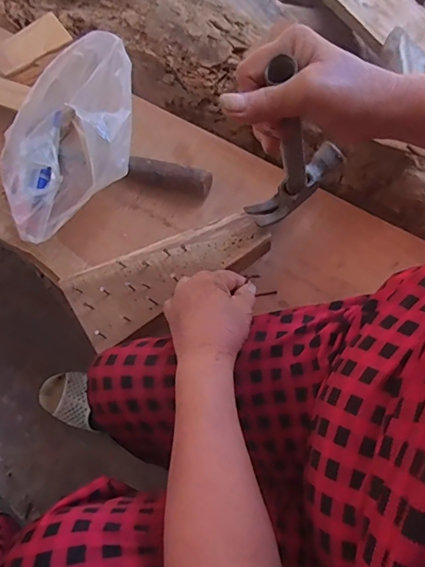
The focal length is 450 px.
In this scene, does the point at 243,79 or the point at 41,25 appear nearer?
the point at 243,79

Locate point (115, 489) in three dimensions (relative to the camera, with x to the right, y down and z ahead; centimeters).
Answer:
(-8.5, 18.1, 39.8)

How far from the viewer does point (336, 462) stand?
0.982 feet

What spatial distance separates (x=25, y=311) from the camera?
93.9cm

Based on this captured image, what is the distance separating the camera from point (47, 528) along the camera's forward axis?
325 millimetres

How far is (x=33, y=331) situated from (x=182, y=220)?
0.51 meters

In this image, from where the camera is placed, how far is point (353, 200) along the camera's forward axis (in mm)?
563

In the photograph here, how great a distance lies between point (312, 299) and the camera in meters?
0.53

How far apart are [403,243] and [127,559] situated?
0.42 metres

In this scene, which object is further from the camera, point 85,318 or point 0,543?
point 85,318

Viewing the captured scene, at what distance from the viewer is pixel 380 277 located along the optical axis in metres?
0.53

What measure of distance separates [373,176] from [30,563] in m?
0.50

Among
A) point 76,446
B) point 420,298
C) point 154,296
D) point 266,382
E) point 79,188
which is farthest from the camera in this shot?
point 76,446

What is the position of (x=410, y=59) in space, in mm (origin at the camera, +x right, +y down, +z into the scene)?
(275, -310, 631)

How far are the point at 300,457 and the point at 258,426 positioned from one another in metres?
0.04

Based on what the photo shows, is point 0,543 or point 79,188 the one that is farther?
point 79,188

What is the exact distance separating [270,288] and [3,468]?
2.163 feet

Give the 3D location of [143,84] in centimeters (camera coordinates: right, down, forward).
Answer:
(-10.3, -29.6, 67.8)

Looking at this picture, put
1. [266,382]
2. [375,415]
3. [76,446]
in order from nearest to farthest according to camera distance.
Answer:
[375,415] → [266,382] → [76,446]

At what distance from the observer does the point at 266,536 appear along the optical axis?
291mm

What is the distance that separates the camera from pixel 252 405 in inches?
15.83

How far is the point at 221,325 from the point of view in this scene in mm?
384

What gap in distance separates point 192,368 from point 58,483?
64.3 cm
